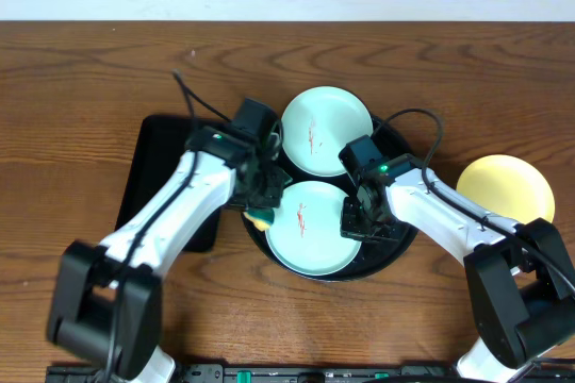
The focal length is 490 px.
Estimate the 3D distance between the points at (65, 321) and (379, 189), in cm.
40.5
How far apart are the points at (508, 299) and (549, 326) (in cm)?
5.1
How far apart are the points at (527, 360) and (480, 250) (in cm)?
11.4
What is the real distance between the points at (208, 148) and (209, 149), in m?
0.002
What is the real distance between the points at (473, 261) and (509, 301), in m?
0.049
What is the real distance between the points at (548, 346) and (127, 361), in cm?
39.8
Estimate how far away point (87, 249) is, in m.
0.444
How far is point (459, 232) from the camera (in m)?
0.510
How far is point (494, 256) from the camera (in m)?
0.458
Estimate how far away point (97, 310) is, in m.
0.467
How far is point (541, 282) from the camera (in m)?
0.491
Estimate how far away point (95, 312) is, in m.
0.465
